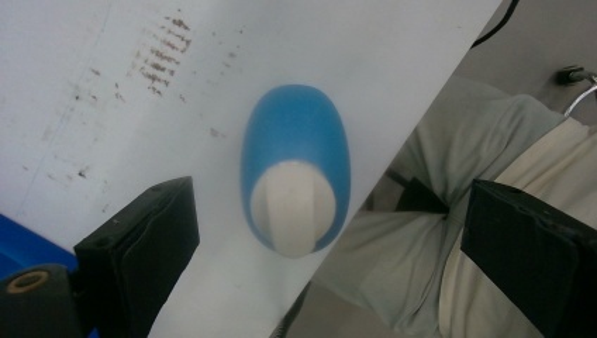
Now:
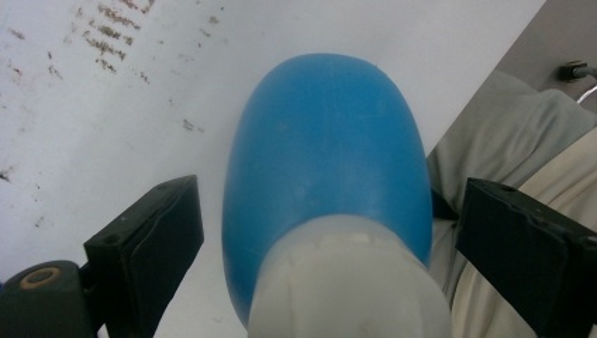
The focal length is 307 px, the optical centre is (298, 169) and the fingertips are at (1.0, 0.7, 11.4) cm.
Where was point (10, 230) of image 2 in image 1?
[85, 214]
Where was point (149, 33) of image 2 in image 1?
[186, 66]
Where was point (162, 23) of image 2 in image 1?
[195, 58]
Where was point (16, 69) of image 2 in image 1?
[93, 96]
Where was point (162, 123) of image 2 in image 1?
[195, 131]
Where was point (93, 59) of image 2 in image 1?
[146, 87]
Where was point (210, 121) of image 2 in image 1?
[230, 129]
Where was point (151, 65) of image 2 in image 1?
[187, 89]
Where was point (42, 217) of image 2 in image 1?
[108, 204]
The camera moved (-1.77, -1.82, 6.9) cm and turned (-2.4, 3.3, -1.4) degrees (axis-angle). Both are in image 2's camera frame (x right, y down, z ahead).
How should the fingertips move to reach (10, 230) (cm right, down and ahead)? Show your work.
Match in image 1: (85, 214)
Lens distortion: small
Without the rotation = (85, 214) rotated by (2.4, -3.3, 1.4) degrees = (58, 197)
Parallax in x = 58 - 10 = 48 px
Pixels from centre = 58 - 298 = -240 px
Depth = (focal length × move right - pixels from centre × move ahead) / parallax = (307 × (-1.77) - (-240) × 6.9) / 48 = (-543.39 - (-1656)) / 48 = 1112.61 / 48 = 23.2 cm
Right of the camera ≈ -22.0 cm
Down from the camera ≈ 4.7 cm
From the fingertips = (right, down, depth) - fingertips = (-22.0, 4.7, 23.2) - (1.0, 0.7, 11.4) = (-23.0, 4.0, 11.8) cm
Would the fingertips close on that exact spot? no
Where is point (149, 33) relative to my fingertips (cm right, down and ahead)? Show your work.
Match in image 1: (186, 66)
Lens distortion: small
Without the rotation = (186, 66) rotated by (2.4, -3.3, 1.4) degrees = (166, 46)
Parallax in x = 166 - 149 = 17 px
Pixels from centre = 166 - 298 = -132 px
Depth = (focal length × move right - pixels from centre × move ahead) / parallax = (307 × (-1.77) - (-132) × 6.9) / 17 = (-543.39 - (-910.8)) / 17 = 367.41 / 17 = 21.6 cm
Right of the camera ≈ -10.6 cm
Down from the camera ≈ -9.7 cm
From the fingertips = (right, down, depth) - fingertips = (-10.6, -9.7, 21.6) - (1.0, 0.7, 11.4) = (-11.6, -10.4, 10.2) cm
Would the fingertips close on that exact spot? no
